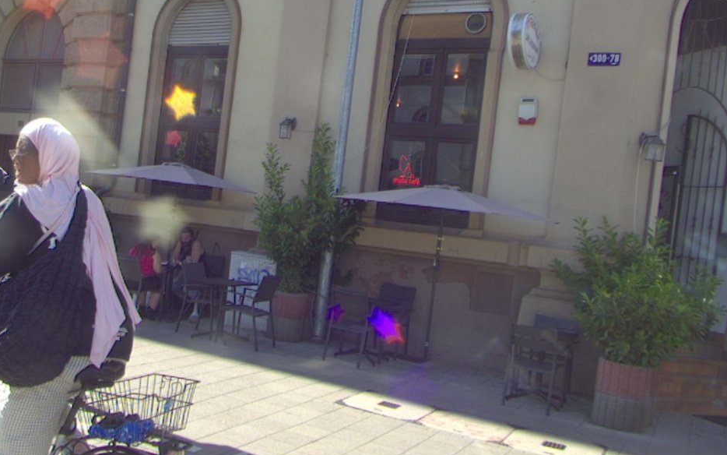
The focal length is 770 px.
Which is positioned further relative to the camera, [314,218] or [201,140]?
[201,140]

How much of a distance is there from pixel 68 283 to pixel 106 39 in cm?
1133

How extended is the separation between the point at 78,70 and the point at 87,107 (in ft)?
2.26

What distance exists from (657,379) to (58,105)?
10460 mm

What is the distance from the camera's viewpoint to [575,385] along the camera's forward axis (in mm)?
9298

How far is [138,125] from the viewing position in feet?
41.2

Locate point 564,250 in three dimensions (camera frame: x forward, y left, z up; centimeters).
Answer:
(948, -232, -26)

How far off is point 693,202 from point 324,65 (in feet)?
17.4

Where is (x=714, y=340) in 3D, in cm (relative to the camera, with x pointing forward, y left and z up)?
(1057, -441, -139)

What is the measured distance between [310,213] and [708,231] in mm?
5220

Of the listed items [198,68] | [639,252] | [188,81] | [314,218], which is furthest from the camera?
[188,81]

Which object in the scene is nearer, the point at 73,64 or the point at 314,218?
the point at 314,218

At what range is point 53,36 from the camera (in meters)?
13.8

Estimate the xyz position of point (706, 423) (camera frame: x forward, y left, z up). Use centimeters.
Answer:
(887, -362, -202)

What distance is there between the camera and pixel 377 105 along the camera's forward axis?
10.8 meters

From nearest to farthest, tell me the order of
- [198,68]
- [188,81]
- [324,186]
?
[324,186] < [198,68] < [188,81]

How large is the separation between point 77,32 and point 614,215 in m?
9.20

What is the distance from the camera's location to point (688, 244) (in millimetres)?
11136

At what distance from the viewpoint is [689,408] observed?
9277mm

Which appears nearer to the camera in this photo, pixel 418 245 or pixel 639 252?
pixel 639 252

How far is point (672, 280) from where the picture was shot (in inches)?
353

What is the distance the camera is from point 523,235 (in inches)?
390

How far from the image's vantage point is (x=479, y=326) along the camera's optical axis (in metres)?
10.1
